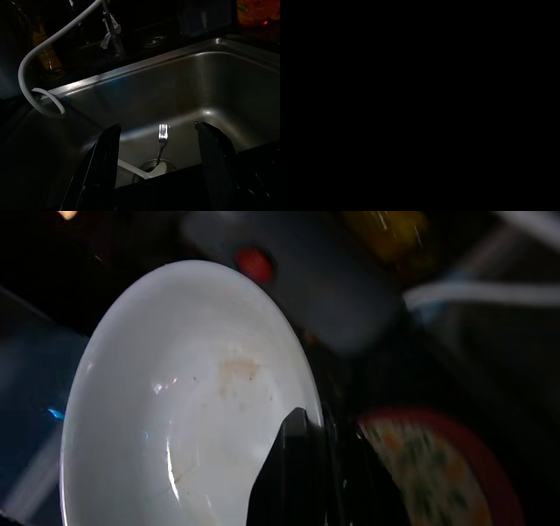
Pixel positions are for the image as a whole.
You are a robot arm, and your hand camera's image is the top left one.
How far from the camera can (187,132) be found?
49.2cm

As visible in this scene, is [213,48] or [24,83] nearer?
[24,83]

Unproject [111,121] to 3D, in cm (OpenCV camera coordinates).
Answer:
(-8.0, 4.5, 52.5)

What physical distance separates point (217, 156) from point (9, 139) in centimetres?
40.6

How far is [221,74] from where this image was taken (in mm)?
438

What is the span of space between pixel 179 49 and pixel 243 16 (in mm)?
156

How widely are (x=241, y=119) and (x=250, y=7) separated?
0.791ft

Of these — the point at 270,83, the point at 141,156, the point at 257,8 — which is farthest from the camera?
the point at 141,156

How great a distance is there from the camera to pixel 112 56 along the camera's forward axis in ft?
1.721

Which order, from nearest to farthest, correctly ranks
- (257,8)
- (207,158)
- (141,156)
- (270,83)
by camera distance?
(207,158) < (270,83) < (257,8) < (141,156)

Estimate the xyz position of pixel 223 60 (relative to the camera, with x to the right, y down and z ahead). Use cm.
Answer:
(19.1, -10.3, 42.2)

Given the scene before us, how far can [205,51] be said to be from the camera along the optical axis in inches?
17.80

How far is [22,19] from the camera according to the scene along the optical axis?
455mm

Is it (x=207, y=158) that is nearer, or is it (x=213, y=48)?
(x=207, y=158)

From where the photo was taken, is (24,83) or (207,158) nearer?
(207,158)

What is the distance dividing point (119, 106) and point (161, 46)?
0.193 m

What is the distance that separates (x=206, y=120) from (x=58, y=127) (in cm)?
38.1

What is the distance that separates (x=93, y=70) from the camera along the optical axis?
0.507m

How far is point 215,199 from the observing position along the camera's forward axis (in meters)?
0.077

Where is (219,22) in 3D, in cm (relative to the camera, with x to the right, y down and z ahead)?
(20.4, -21.2, 47.5)

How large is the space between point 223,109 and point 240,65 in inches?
5.00

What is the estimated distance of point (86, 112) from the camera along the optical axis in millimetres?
506

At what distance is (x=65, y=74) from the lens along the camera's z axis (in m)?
0.526
